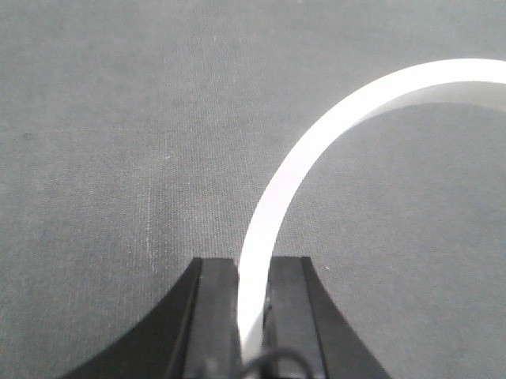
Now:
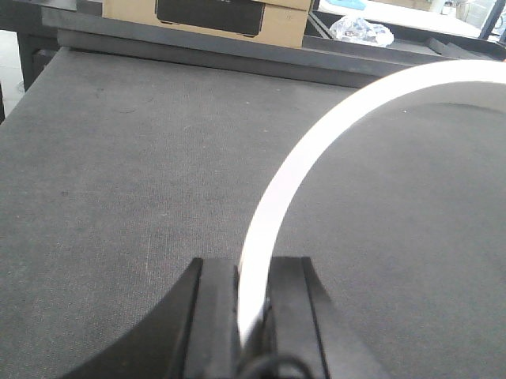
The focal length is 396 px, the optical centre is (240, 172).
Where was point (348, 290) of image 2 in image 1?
[428, 255]
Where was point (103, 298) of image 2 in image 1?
[92, 301]
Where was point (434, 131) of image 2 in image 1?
out of view
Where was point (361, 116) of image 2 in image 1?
moved
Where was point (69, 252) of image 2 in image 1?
[39, 231]
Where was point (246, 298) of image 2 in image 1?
moved
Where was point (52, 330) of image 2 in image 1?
[25, 360]
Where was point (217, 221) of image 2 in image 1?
[241, 160]
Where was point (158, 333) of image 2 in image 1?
on the gripper
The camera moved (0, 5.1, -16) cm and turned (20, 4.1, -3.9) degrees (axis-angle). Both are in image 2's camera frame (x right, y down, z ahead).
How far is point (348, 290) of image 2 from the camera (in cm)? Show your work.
In image 1: (428, 255)
Lens distortion: small
Corrected for the turn = (428, 255) rotated by (-20, -4.1, 3.9) degrees = (408, 426)
Parallax in y = 426 - 290 = 136 px
Pixels from centre = 426 - 172 = 254 px
Depth = (focal length × move down - pixels from centre × move ahead) / parallax = (396 × 5.1 - 254 × (-16)) / 136 = (2019.6 - (-4064)) / 136 = 6083.6 / 136 = 44.7 cm
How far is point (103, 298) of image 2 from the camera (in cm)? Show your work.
In image 1: (92, 301)
Lens distortion: small
Corrected for the turn = (92, 301) rotated by (-20, -4.1, 3.9) degrees = (8, 475)
Parallax in y = 475 - 298 = 177 px
Pixels from centre = 475 - 172 = 303 px
Depth = (focal length × move down - pixels from centre × move ahead) / parallax = (396 × 5.1 - 303 × (-16)) / 177 = (2019.6 - (-4848)) / 177 = 6867.6 / 177 = 38.8 cm
